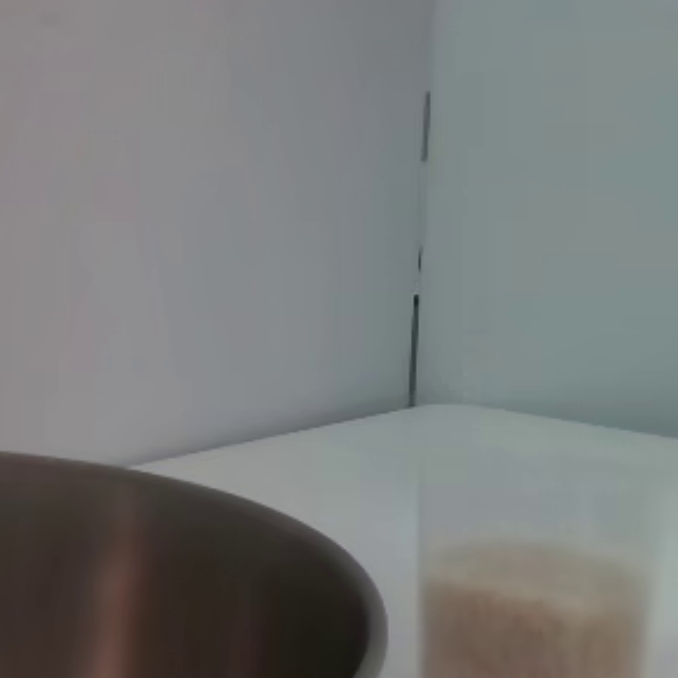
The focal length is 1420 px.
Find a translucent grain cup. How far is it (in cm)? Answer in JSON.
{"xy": [538, 538], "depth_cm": 36.2}
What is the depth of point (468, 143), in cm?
91.6
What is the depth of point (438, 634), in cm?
38.6
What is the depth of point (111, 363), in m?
0.68
